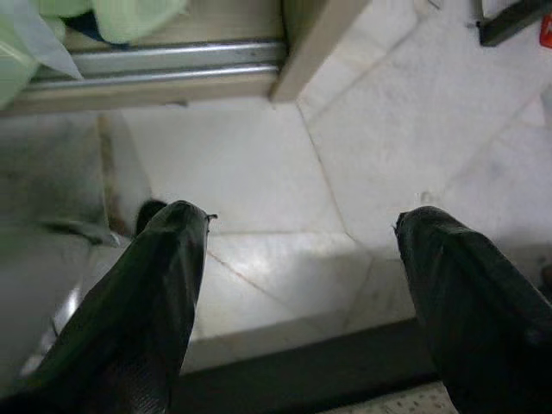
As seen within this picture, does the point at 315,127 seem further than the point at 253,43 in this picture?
Yes

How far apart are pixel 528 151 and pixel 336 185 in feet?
1.507

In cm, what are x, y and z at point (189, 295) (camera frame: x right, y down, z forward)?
(-1.9, 2.0, 8.0)

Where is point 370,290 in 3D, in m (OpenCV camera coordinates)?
(0.185, 0.164, 0.679)

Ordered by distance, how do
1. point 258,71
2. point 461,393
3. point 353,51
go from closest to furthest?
point 461,393
point 258,71
point 353,51

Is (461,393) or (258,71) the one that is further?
(258,71)

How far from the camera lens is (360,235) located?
67.2 cm

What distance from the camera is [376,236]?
68.0 centimetres

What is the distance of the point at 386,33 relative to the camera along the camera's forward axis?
67.9cm

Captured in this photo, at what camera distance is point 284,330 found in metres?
0.651

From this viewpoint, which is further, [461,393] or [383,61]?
[383,61]

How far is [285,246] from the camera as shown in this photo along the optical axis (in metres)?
0.654

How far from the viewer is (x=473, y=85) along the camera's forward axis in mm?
734

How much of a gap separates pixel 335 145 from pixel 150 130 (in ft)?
1.117

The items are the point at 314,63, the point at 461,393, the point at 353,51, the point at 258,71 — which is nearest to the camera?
the point at 461,393

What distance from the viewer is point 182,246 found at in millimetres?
77

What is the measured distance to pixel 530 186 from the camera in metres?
0.779

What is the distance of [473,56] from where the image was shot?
0.729 m

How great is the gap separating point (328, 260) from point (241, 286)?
16.7cm

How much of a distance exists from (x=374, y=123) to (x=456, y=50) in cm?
23.9

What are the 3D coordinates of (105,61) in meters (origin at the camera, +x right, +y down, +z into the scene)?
(-0.231, -0.197, 0.483)

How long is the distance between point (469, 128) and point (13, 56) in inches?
30.85

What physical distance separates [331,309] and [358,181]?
0.810 ft
